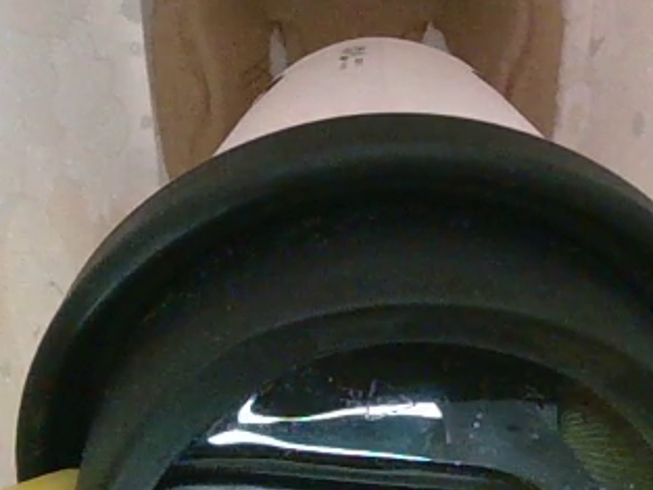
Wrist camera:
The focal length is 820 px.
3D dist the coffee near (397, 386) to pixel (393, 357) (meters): 0.003
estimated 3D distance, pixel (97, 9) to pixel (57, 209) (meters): 0.046
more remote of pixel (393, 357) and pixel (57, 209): pixel (57, 209)
